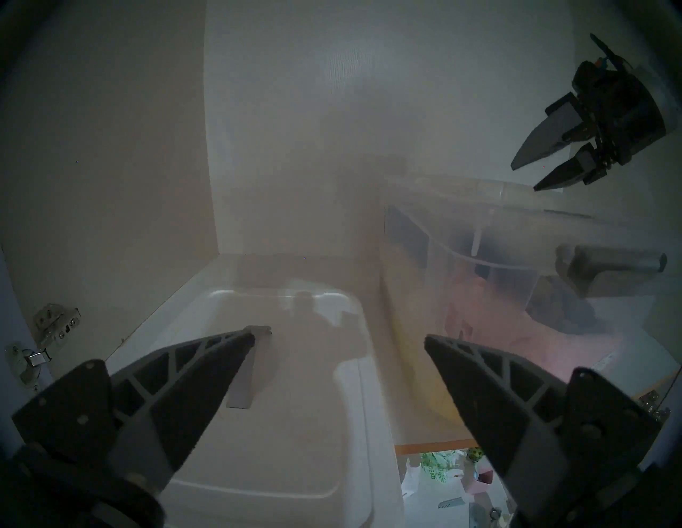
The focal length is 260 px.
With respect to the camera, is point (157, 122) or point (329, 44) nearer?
point (157, 122)

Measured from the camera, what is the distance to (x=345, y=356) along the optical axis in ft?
1.084

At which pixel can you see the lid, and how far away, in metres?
(296, 424), 0.238 metres

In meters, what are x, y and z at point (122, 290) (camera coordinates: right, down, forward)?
(-0.316, 0.041, 0.337)

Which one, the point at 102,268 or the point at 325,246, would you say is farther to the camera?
the point at 325,246

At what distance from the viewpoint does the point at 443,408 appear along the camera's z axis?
0.810 feet

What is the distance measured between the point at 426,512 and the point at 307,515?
0.839 metres

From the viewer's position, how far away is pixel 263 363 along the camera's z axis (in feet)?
1.029

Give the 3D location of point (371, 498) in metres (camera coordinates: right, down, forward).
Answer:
(0.025, 0.183, 0.174)

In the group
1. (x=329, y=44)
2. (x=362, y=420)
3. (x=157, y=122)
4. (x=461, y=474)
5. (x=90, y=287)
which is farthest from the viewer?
(x=461, y=474)

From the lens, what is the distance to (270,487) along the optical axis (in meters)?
0.180

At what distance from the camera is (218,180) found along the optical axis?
0.612 m

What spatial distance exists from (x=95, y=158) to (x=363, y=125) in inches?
20.40

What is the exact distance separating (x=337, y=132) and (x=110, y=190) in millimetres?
466

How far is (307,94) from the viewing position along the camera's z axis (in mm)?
552

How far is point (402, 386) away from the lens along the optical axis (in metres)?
0.290

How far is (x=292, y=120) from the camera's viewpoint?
22.48 inches

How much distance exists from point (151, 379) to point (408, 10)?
0.757 m

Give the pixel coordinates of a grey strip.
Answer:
(246, 372)
